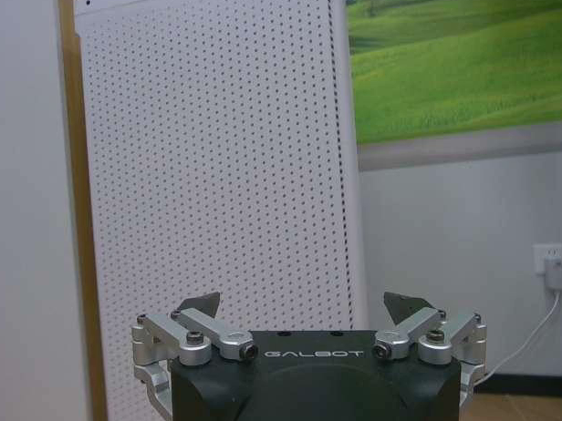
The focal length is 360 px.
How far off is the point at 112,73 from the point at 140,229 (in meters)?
0.32

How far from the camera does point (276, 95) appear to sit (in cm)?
64.8

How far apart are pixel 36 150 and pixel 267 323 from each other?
2.105 ft

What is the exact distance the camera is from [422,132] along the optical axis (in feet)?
3.49

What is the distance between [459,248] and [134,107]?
93.2cm

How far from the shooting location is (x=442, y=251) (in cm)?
105.6

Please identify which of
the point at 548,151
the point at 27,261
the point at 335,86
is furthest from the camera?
the point at 548,151

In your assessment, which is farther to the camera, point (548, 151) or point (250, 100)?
point (548, 151)

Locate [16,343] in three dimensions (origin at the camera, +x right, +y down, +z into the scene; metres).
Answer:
(-0.614, 0.311, 0.827)

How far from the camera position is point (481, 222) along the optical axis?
102.8cm

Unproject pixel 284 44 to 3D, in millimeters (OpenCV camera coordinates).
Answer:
(5, -297, 645)

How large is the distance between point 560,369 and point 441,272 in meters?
0.41

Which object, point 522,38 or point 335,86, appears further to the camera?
point 522,38

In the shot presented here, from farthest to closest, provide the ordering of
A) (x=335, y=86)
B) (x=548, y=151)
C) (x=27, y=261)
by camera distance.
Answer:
(x=548, y=151)
(x=27, y=261)
(x=335, y=86)

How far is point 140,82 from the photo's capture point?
2.331 ft

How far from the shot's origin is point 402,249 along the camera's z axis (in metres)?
1.08

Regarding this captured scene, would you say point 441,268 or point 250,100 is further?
point 441,268

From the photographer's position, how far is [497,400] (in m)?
0.98

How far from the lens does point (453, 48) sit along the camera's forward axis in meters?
1.04

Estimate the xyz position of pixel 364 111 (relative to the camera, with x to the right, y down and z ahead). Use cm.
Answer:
(25.6, -30.4, 110.6)

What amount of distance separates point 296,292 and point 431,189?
0.63m

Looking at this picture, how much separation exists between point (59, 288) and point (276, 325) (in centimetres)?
50.7

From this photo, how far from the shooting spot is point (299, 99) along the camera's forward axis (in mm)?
639
